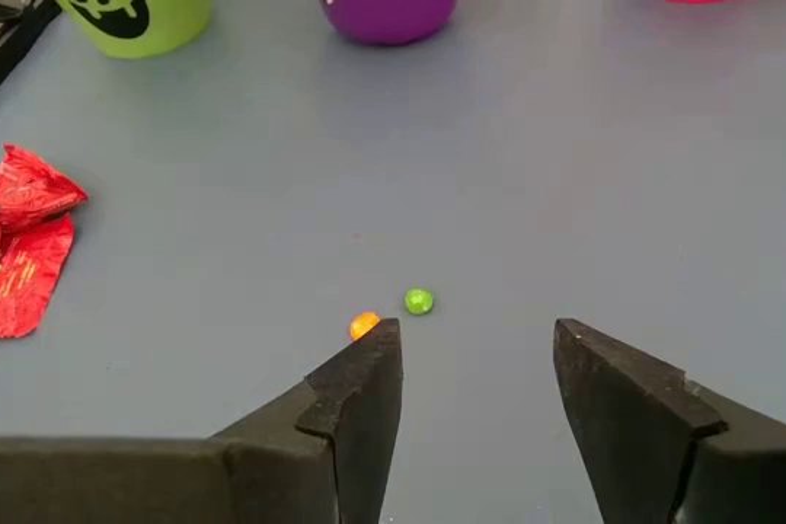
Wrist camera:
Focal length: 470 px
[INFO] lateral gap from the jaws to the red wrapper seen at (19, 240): Left 0.271 metres
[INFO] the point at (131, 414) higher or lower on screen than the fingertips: Lower
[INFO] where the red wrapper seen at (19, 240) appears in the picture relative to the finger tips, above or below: Above
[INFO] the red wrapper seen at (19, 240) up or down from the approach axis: Down
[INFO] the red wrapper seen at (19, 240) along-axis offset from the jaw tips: 0.182 metres
